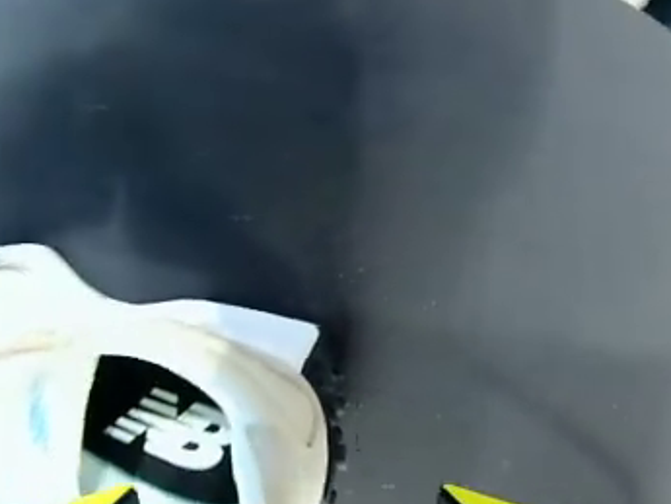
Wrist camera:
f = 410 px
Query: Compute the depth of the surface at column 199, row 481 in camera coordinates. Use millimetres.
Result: approx. 139 mm
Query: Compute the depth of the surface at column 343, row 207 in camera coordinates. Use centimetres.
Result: approx. 20.7 cm
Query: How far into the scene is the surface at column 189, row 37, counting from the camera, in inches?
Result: approx. 8.1 in
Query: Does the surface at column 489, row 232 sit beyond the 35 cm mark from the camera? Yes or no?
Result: no
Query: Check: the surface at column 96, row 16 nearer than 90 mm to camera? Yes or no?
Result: no
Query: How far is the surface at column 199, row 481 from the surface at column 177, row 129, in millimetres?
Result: approx. 173 mm
